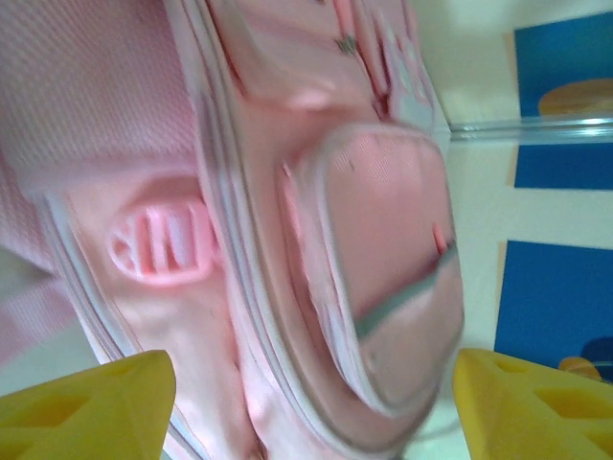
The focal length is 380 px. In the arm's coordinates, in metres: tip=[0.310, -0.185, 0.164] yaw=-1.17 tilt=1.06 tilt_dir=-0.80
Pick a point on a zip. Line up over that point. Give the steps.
Zip: pixel (90, 315)
Where the gripper would land: (98, 307)
Error right in the picture ~ -0.001 m
Error up in the picture ~ -0.004 m
Picture right, in the arm's axes = (cos(yaw), sin(yaw)) = (cos(-1.17), sin(-1.17)) = (0.390, -0.921)
Picture up, in the arm's axes = (-sin(yaw), cos(yaw)) = (0.921, 0.390)
Move = error right * picture right + error up * picture up = -0.001 * (0.390, -0.921) + (-0.004) * (0.921, 0.390) = (-0.004, -0.001) m
Goal = tip + move = (0.310, -0.185) + (-0.004, -0.001) = (0.306, -0.186) m
Length of the move = sqrt((-0.004)**2 + (-0.001)**2) = 0.004 m
Lined up before moving (within 0.02 m)? 0.004 < 0.02, so yes
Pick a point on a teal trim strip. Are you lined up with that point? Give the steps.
Teal trim strip: pixel (367, 325)
Where the gripper would land: (98, 307)
Error right in the picture ~ 0.083 m
Error up in the picture ~ -0.021 m
Picture right, in the arm's axes = (cos(yaw), sin(yaw)) = (cos(-1.17), sin(-1.17)) = (0.390, -0.921)
Picture up, in the arm's axes = (-sin(yaw), cos(yaw)) = (0.921, 0.390)
Move = error right * picture right + error up * picture up = 0.083 * (0.390, -0.921) + (-0.021) * (0.921, 0.390) = (0.013, -0.085) m
Goal = tip + move = (0.310, -0.185) + (0.013, -0.085) = (0.323, -0.270) m
Length of the move = sqrt(0.013**2 + (-0.085)**2) = 0.086 m
Lined up (within 0.02 m)? 0.086 >= 0.02, so no
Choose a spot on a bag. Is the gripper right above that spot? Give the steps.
Bag: pixel (226, 163)
Where the gripper would land: (98, 307)
Error right in the picture ~ 0.030 m
Error up in the picture ~ 0.053 m
Picture right, in the arm's axes = (cos(yaw), sin(yaw)) = (cos(-1.17), sin(-1.17)) = (0.390, -0.921)
Picture up, in the arm's axes = (-sin(yaw), cos(yaw)) = (0.921, 0.390)
Move = error right * picture right + error up * picture up = 0.030 * (0.390, -0.921) + 0.053 * (0.921, 0.390) = (0.061, -0.007) m
Goal = tip + move = (0.310, -0.185) + (0.061, -0.007) = (0.371, -0.192) m
Length of the move = sqrt(0.061**2 + (-0.007)**2) = 0.061 m
Lined up (within 0.02 m)? 0.061 >= 0.02, so no
